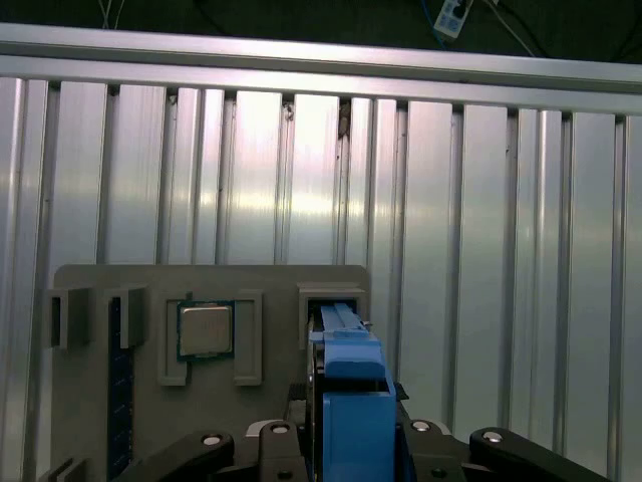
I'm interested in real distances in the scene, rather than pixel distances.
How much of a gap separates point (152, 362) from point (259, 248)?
0.101 m

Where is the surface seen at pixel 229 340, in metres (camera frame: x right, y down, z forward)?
(-0.057, 0.061, 0.255)

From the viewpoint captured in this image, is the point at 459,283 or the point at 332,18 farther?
the point at 332,18

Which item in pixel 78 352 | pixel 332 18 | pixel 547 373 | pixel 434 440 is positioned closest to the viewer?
pixel 434 440

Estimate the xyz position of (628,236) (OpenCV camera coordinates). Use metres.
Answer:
(0.223, -0.007, 0.283)

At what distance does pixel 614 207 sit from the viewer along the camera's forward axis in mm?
285

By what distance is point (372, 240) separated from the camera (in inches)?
10.85

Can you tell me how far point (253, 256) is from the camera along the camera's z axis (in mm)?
271

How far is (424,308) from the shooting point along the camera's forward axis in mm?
275

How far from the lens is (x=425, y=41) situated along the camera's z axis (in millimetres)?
1134

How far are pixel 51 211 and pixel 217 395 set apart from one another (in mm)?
168

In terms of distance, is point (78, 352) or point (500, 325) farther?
point (500, 325)

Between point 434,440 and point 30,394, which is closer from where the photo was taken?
point 434,440

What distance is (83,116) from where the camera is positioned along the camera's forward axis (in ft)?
0.887

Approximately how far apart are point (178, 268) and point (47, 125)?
137 mm

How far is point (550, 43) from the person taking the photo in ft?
3.808

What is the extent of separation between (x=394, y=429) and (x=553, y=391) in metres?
0.224

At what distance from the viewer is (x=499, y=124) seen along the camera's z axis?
282mm

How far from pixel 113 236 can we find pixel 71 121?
0.278 ft

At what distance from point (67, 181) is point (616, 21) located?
5.015ft

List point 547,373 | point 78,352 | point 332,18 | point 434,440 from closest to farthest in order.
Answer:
point 434,440, point 78,352, point 547,373, point 332,18

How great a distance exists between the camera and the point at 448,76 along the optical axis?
284mm

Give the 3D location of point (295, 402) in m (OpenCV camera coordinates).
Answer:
(-0.008, 0.056, 0.142)
